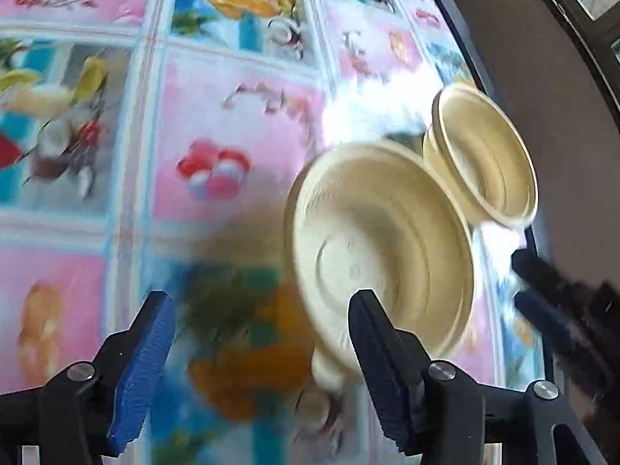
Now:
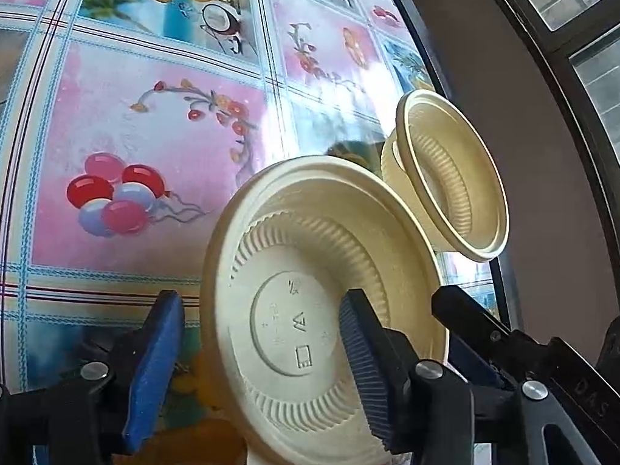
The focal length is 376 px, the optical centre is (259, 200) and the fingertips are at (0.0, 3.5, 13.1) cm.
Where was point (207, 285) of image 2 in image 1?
[285, 238]
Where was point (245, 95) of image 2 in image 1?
[308, 94]
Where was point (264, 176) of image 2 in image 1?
[322, 158]
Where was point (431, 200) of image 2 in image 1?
[463, 179]
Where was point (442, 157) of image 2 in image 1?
[475, 141]
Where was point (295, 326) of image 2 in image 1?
[351, 274]
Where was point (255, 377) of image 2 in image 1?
[320, 312]
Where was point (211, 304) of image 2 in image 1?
[287, 252]
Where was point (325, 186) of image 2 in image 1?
[372, 167]
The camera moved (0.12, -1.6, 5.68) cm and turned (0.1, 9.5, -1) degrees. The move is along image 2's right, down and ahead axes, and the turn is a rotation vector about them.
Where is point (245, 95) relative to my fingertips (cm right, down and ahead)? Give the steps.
Same point in image 1: (308, 94)
Lens distortion: small
Corrected for the turn = (308, 94) rotated by (-0.1, -9.5, 1) degrees = (247, 96)
Parallax in x = 247 − 245 = 2 px, too small to triangulate
Depth ≈ 22.9 cm
Right of the camera = (x − centre x) × depth ÷ focal length = (245 − 259) × 22.9 ÷ 376 = -0.9 cm
Down from the camera = (y − centre y) × depth ÷ focal length = (95 − 200) × 22.9 ÷ 376 = -6.4 cm
Offset = (right, down, depth) − fingertips = (-0.9, -6.4, 22.9) − (0.0, 3.5, 13.1) = (-0.9, -9.9, 9.8) cm
Between the fingers? no
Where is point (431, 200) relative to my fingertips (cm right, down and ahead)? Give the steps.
Same point in image 1: (463, 179)
Lens distortion: too large to triangulate
Depth ≈ 21.4 cm
Right of the camera ≈ 10.6 cm
Down from the camera ≈ 0.0 cm
Offset = (right, down, depth) − fingertips = (10.6, 0.0, 21.4) − (0.0, 3.5, 13.1) = (10.6, -3.5, 8.3) cm
Between the fingers? no
